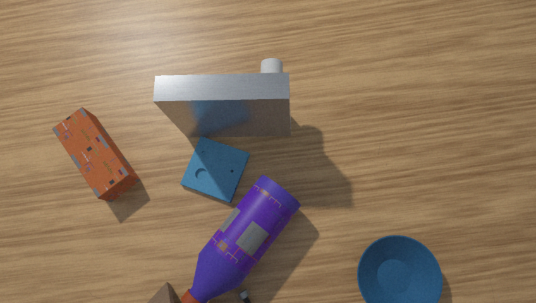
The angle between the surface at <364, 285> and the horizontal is 45°.
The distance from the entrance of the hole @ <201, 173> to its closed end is 4 mm.
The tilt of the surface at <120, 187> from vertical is 0°.
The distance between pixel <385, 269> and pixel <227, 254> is 201 mm.
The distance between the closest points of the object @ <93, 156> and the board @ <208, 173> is 59 mm.
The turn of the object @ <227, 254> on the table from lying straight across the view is 52°.
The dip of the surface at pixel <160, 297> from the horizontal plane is 59°.
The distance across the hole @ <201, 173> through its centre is 16 mm.
